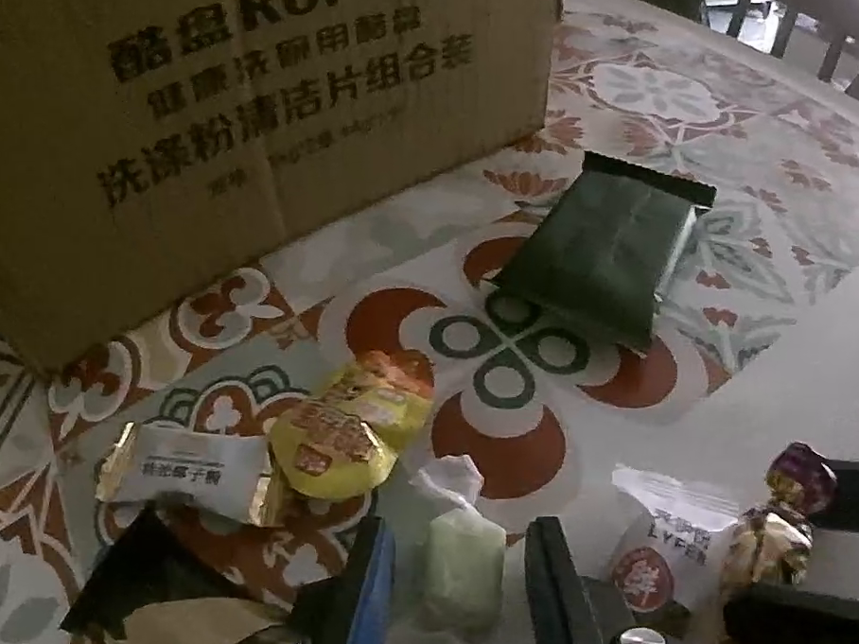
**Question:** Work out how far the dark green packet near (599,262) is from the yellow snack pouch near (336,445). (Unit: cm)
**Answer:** 9.7 cm

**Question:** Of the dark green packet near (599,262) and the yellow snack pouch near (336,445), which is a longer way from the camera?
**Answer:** The dark green packet

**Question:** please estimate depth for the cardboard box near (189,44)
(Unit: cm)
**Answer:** 12.3 cm

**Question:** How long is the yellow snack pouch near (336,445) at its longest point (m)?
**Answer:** 0.044 m

